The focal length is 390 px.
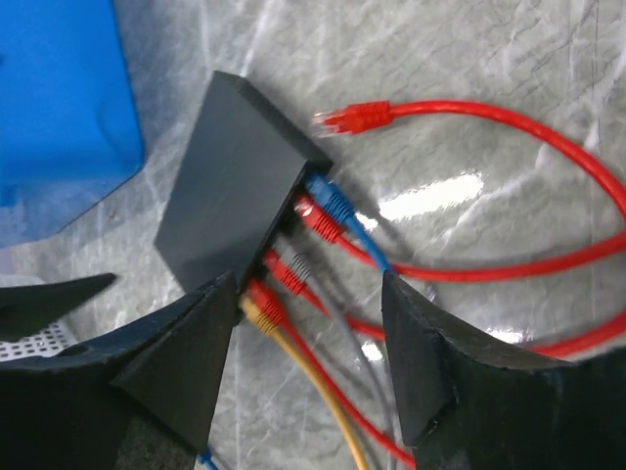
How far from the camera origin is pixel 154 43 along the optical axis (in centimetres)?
33.5

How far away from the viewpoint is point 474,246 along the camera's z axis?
181 mm

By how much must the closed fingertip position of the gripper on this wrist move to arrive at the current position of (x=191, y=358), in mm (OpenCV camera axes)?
(-28, 14, -51)

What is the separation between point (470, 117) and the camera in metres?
0.175

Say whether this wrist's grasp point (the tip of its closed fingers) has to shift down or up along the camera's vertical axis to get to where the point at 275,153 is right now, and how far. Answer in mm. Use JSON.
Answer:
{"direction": "up", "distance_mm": 64}

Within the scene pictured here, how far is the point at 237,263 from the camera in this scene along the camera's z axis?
25.6cm

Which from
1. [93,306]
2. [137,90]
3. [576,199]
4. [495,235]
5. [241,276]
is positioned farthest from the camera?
[93,306]

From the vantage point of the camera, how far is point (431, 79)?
0.606 feet

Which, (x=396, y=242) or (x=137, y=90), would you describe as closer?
(x=396, y=242)

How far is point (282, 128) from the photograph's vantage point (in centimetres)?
22.4

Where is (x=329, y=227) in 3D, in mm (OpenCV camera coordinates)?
(5, -3, 216)

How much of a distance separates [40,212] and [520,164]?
0.438 meters

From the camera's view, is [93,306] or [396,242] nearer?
[396,242]

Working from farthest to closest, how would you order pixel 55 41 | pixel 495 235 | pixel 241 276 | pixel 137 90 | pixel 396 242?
pixel 137 90 → pixel 55 41 → pixel 241 276 → pixel 396 242 → pixel 495 235

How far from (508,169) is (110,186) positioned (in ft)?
1.209

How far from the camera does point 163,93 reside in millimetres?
334

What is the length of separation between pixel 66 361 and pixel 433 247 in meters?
0.165

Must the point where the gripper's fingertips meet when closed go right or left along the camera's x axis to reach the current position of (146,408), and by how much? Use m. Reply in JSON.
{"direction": "left", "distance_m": 0.029}

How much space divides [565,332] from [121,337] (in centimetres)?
16.7

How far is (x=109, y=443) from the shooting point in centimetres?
6.6

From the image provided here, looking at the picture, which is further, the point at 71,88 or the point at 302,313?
the point at 71,88

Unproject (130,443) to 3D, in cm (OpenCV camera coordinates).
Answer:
(-3.6, 3.9, 7.1)

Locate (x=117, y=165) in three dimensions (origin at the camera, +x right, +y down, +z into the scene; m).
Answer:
(-0.184, -0.061, 0.345)

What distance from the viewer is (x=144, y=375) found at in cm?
7.4

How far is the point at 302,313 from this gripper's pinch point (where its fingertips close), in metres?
0.114

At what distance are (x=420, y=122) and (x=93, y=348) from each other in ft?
0.552

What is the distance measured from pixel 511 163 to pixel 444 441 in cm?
13.2
